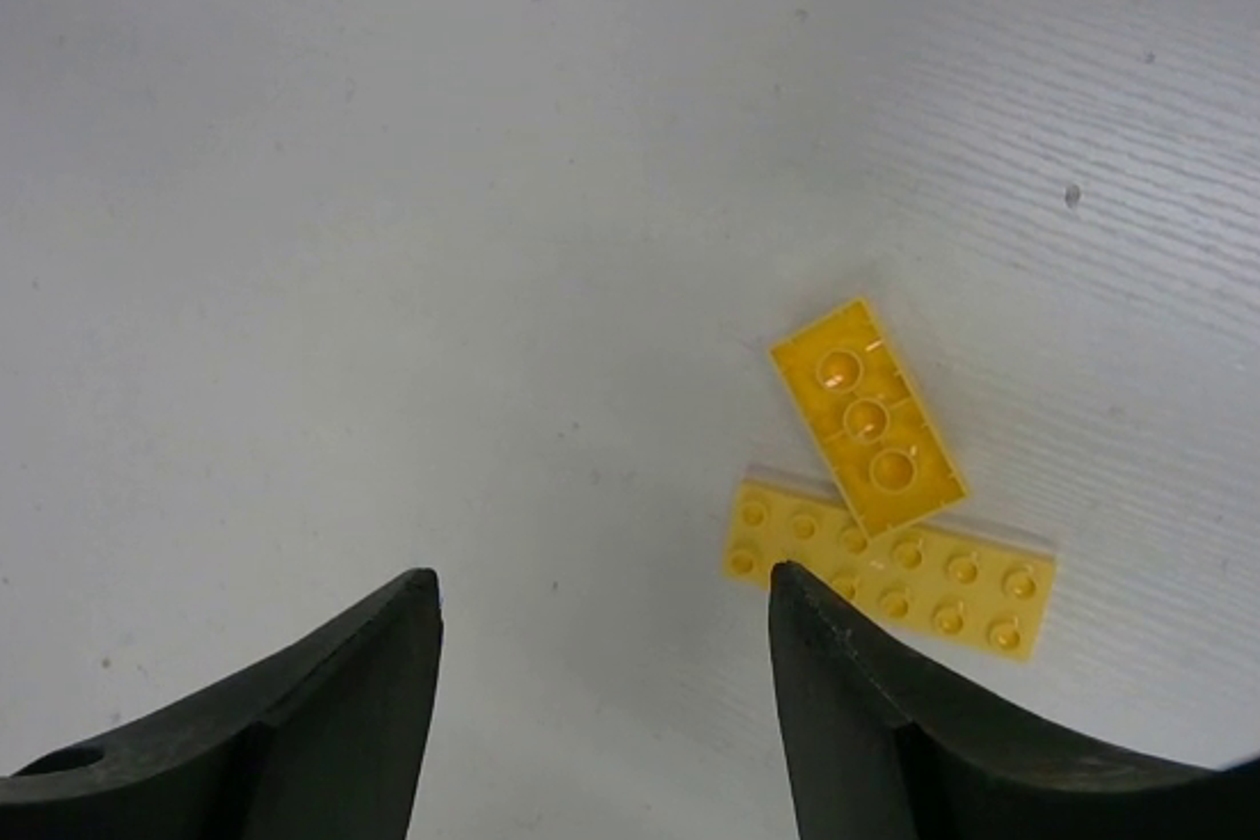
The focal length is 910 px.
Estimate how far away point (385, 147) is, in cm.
31.5
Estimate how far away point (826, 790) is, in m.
0.106
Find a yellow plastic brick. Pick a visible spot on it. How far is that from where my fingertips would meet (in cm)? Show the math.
Where the fingertips would meet: pixel (604, 586), depth ≈ 14.9 cm
Yellow plastic brick: pixel (938, 582), depth ≈ 26.6 cm
Forward = object depth − fingertip depth = 26.6 − 14.9 = 11.7 cm
Right of the fingertips ≈ 9.4 cm
Down from the fingertips ≈ 1.4 cm
Straight-line distance = √(forward² + right² + down²) = √(11.7² + 9.4² + 1.4²) = 15.1 cm
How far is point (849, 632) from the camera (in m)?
0.110
